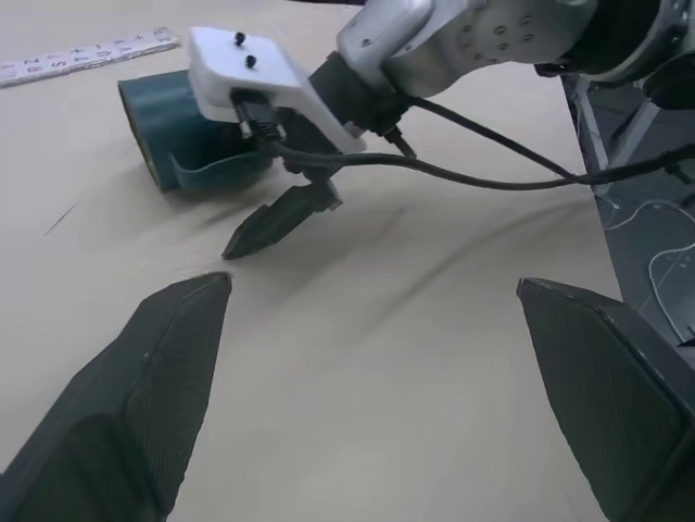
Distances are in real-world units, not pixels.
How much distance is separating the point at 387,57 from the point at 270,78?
0.067 meters

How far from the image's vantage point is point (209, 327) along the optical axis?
0.284 ft

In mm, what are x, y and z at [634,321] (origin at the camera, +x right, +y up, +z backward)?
(49, -10, -72)

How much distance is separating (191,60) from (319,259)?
0.134m

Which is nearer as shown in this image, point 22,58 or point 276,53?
point 276,53

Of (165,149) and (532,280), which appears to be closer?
(532,280)

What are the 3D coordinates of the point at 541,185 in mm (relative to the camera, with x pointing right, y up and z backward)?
(152, 60, -336)

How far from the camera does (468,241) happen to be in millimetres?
295

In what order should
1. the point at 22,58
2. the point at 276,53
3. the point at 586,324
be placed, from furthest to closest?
1. the point at 22,58
2. the point at 276,53
3. the point at 586,324

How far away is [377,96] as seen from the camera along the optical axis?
0.250 m

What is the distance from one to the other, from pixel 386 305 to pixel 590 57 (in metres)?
0.186

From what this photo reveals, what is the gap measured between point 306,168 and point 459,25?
0.362ft

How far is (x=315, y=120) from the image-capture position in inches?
9.35

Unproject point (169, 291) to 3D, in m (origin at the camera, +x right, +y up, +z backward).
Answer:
(-0.034, -0.006, -0.082)

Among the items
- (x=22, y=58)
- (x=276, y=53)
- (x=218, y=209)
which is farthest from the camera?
(x=22, y=58)

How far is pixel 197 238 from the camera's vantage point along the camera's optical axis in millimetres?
291

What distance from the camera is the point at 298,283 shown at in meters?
0.267

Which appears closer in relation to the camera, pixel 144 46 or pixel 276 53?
pixel 276 53

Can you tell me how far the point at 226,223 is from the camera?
30.0 cm

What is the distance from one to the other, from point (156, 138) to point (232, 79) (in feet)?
0.278

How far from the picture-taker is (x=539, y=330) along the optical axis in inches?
3.71

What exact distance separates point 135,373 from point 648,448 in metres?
0.075

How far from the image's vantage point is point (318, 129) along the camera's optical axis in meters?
0.244
